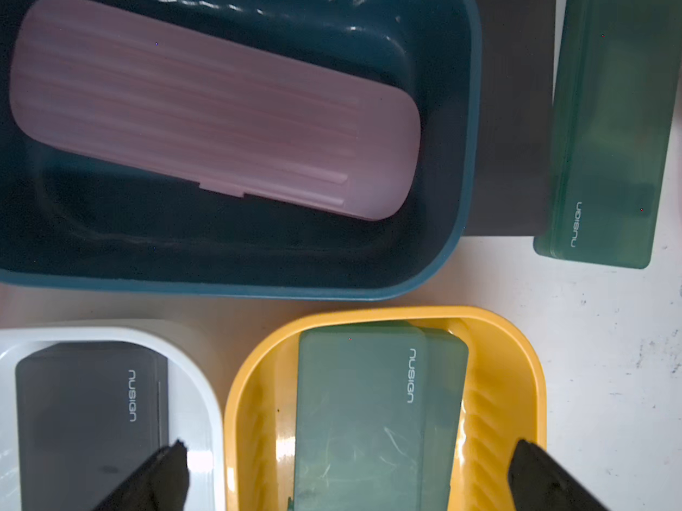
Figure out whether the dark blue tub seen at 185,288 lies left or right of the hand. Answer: left
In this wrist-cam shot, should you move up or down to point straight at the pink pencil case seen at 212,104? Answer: up
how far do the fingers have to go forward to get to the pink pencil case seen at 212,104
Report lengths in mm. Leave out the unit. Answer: 151
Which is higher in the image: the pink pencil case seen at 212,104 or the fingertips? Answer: the pink pencil case seen at 212,104
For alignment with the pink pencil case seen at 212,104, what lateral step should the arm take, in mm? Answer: left by 75
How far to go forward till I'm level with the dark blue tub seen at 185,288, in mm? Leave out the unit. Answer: 78
